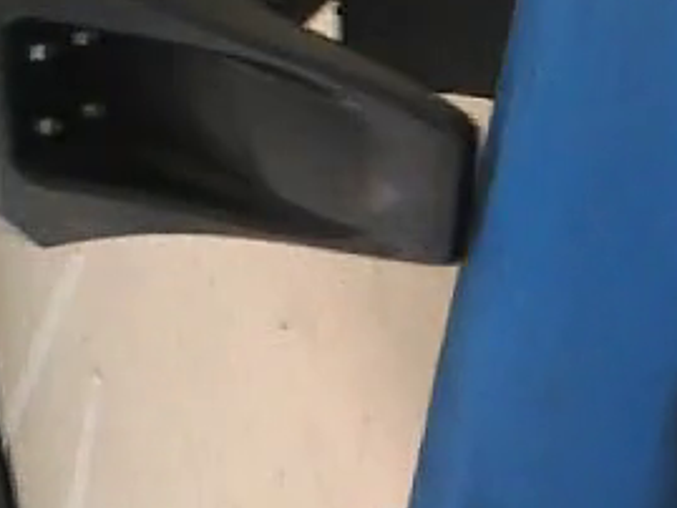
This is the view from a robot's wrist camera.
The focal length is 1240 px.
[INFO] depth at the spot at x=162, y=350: 0.46 meters.
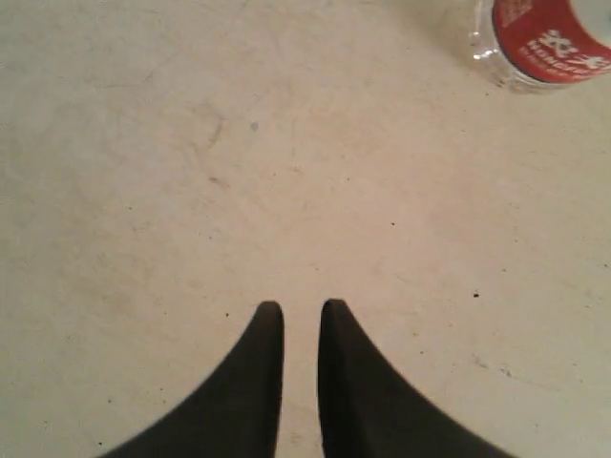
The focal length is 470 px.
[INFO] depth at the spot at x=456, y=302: 0.26 meters.
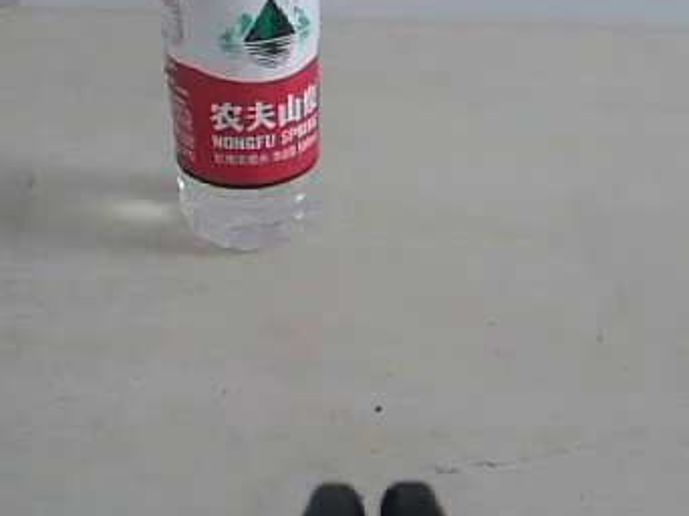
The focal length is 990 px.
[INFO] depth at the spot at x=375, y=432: 0.37 meters.
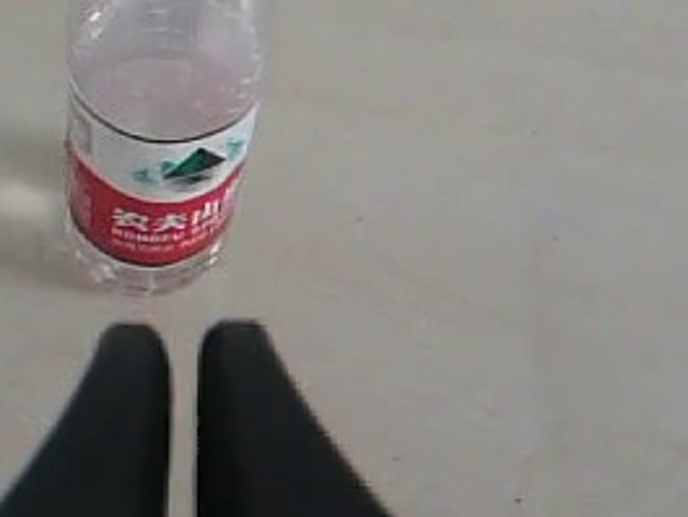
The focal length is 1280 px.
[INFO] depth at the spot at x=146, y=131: 0.39 meters.
